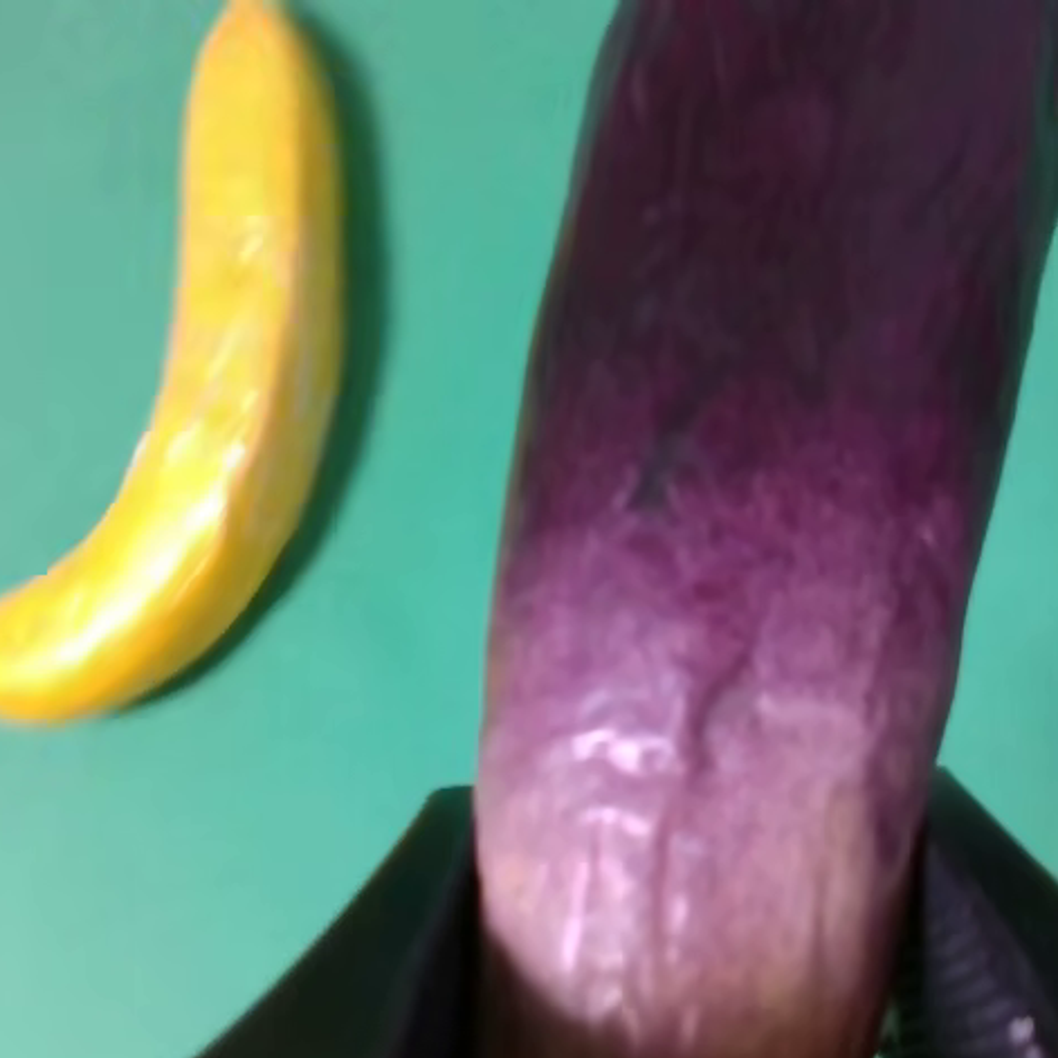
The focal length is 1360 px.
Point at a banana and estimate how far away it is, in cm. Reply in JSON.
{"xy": [66, 650], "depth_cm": 30.2}
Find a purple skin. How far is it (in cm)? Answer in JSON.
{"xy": [785, 335], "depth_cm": 9.1}
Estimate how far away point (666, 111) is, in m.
0.093
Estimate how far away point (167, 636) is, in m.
0.305
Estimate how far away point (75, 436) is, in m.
0.342
